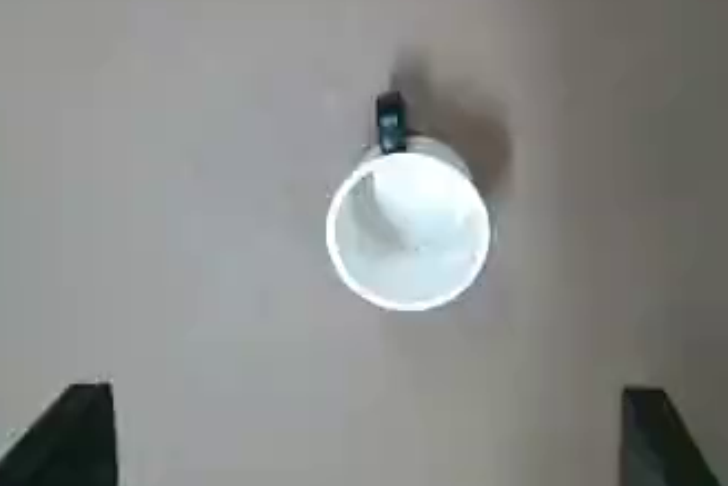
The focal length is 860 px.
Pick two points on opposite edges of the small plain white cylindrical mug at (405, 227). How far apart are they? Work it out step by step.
Physical span ~ 10.2 cm
Endpoints: (371, 152), (442, 305)
Span in pixels = sqrt((442 - 371)**2 + (305 - 152)**2) = 169 px
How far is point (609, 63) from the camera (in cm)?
57.5
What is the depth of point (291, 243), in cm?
59.7
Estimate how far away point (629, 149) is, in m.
0.58
